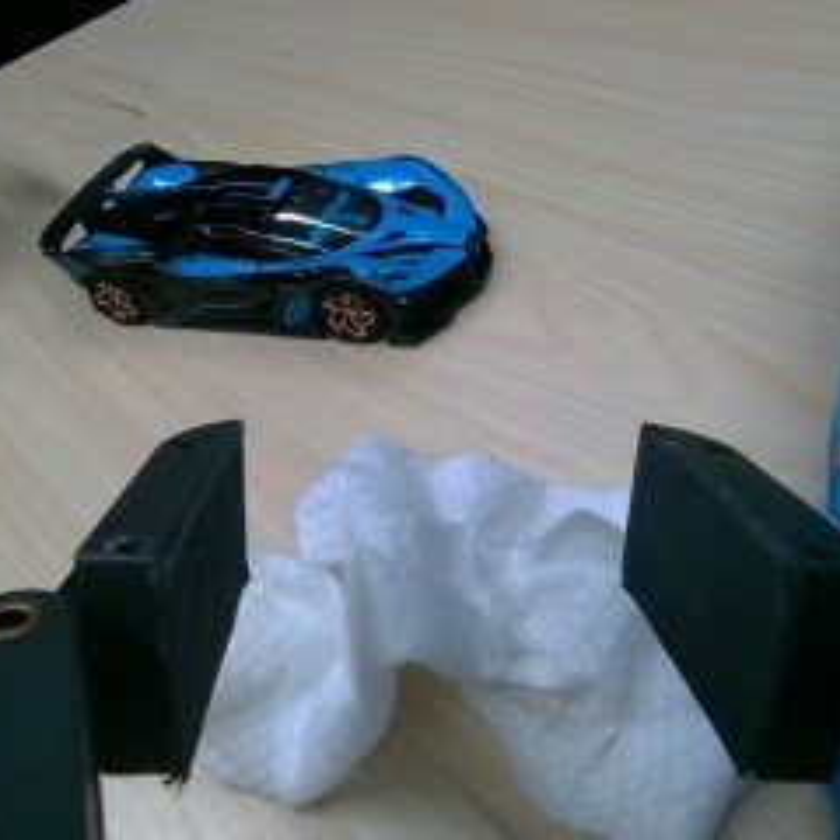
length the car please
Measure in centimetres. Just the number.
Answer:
15.2
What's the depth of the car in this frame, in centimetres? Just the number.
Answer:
23.2
